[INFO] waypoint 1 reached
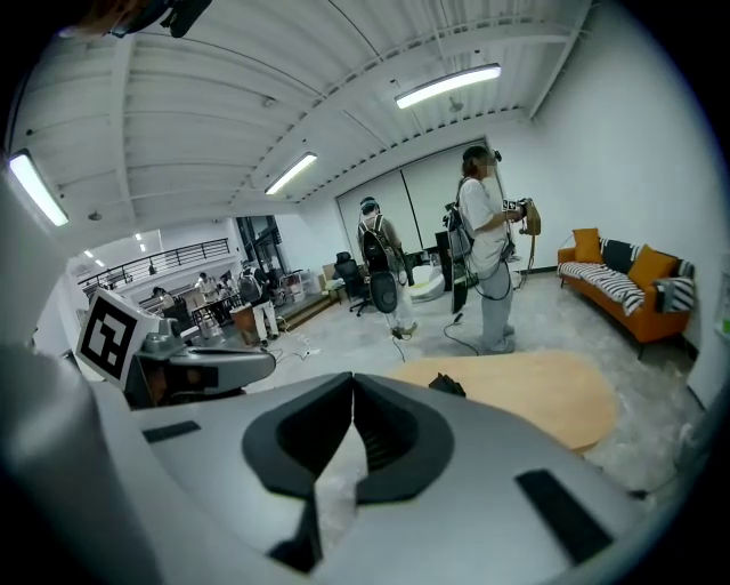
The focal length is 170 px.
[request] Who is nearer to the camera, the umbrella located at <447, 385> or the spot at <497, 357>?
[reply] The umbrella located at <447, 385>
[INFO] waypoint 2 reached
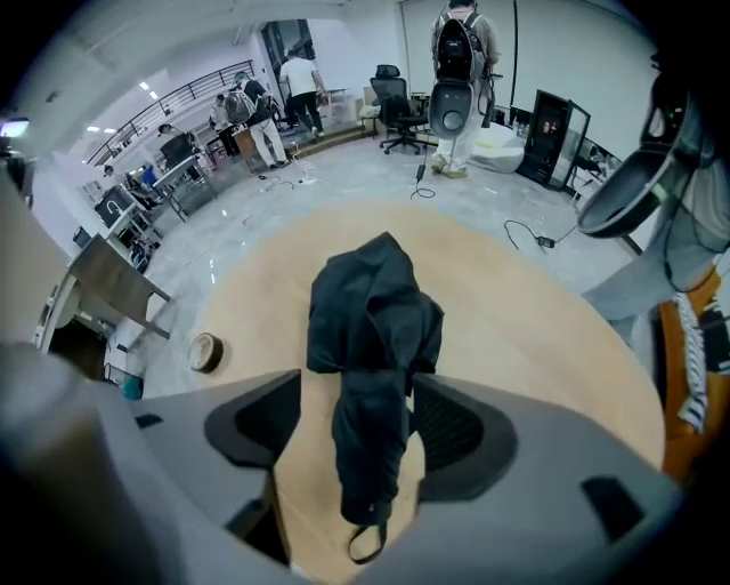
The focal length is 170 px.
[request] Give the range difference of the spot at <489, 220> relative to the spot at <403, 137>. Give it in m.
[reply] -0.85 meters
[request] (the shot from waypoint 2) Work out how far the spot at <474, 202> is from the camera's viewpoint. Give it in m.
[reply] 1.07 meters
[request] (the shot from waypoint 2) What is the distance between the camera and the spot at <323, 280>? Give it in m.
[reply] 0.17 meters
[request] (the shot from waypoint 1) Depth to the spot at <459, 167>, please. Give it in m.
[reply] 2.56 meters
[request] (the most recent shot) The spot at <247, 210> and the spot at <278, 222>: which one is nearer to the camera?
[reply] The spot at <278, 222>
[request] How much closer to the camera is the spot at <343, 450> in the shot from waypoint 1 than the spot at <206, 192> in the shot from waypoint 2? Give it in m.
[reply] 1.29 meters
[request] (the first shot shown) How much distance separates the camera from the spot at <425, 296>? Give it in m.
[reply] 2.80 meters
